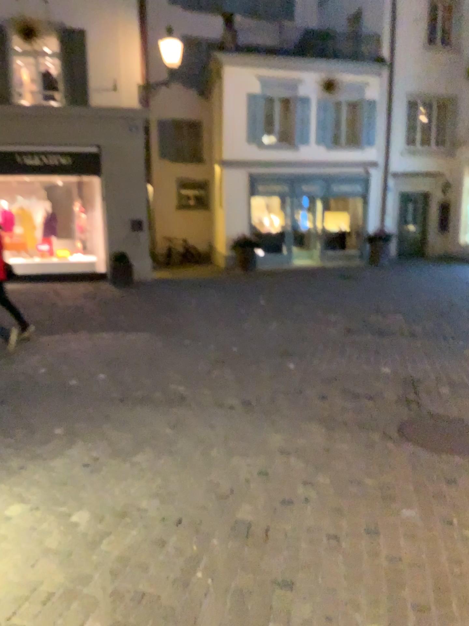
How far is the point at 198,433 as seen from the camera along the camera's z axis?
4.16 metres

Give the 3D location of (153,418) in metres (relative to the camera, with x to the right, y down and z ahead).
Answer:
(-0.68, 0.95, 4.48)

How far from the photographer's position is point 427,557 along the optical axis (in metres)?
2.63

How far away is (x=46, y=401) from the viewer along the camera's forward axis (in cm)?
496

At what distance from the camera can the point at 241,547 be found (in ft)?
8.78

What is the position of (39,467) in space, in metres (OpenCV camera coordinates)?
(-1.35, 1.12, 3.65)

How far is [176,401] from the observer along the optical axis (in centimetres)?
490

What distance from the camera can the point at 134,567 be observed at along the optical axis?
8.30 ft

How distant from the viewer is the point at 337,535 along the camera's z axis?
279 cm

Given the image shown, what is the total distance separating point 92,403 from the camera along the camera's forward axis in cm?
486

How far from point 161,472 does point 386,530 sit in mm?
1465

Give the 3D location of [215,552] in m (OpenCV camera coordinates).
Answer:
(-0.09, 1.24, 2.63)

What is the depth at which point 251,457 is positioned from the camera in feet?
12.2

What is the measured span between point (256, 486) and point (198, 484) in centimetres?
37

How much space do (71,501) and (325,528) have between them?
152 cm
